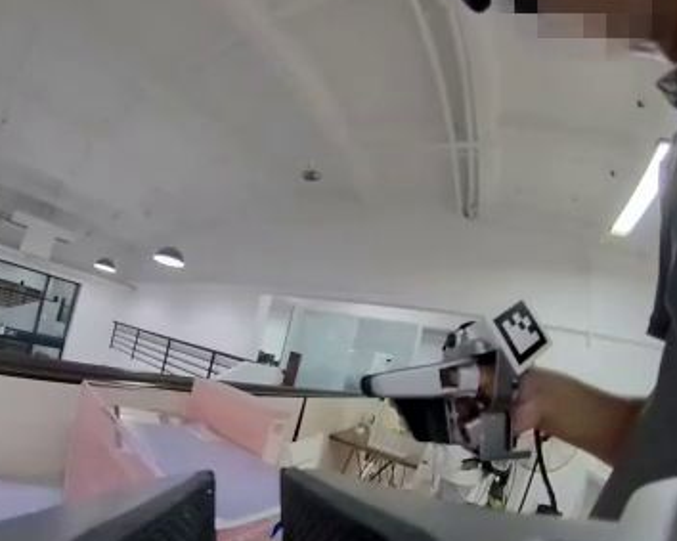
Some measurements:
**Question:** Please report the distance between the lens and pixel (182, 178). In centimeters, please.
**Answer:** 394.1 centimeters

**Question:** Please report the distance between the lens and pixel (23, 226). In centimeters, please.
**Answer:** 356.4 centimeters

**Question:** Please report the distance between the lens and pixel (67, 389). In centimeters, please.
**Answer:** 39.1 centimeters

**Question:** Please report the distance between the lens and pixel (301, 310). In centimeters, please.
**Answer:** 584.6 centimeters

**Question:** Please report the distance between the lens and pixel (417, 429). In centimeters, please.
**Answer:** 30.1 centimeters

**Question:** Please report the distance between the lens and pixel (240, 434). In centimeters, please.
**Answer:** 41.7 centimeters

